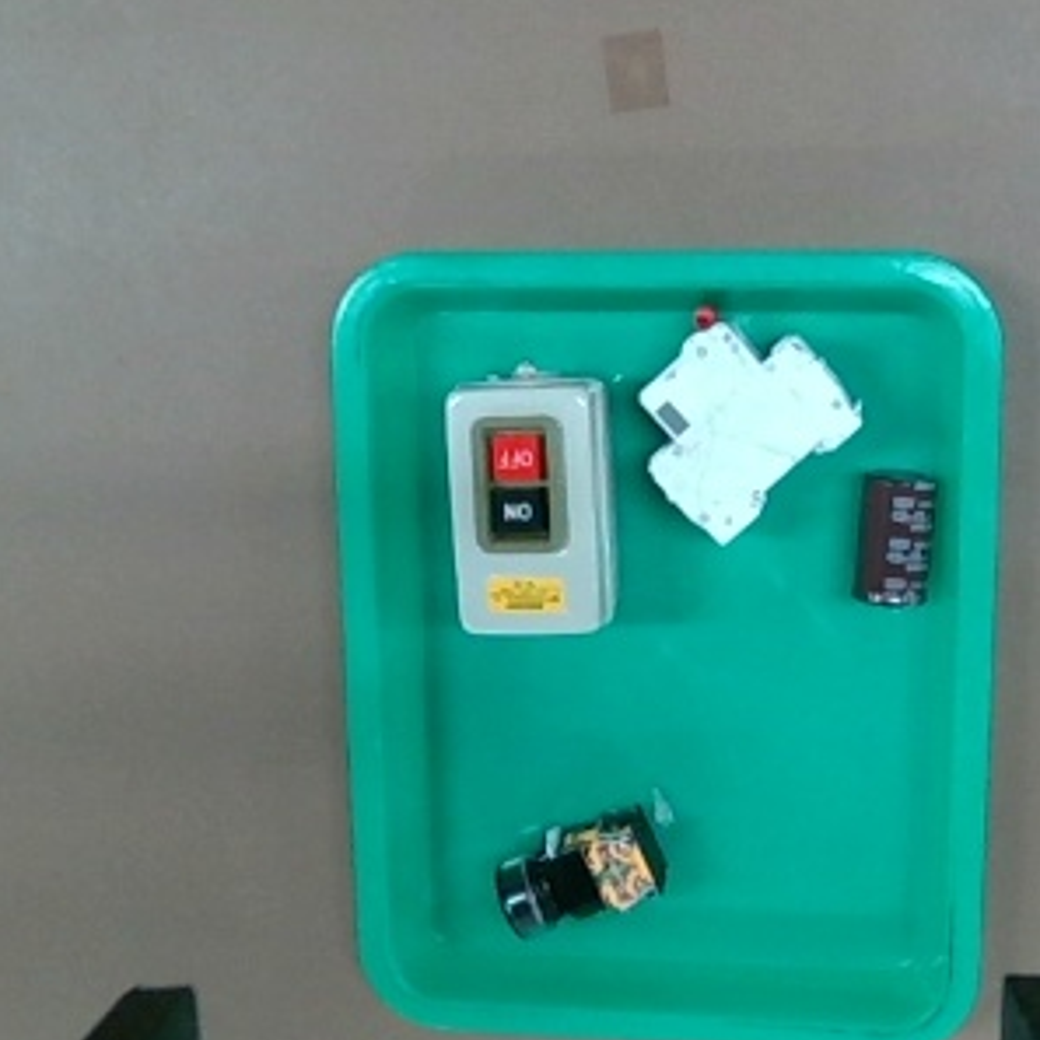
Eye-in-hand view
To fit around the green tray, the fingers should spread 0.265 meters.
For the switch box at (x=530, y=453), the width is 0.061 meters.
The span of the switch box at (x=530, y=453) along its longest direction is 0.100 meters.
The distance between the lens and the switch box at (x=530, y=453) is 0.519 meters.
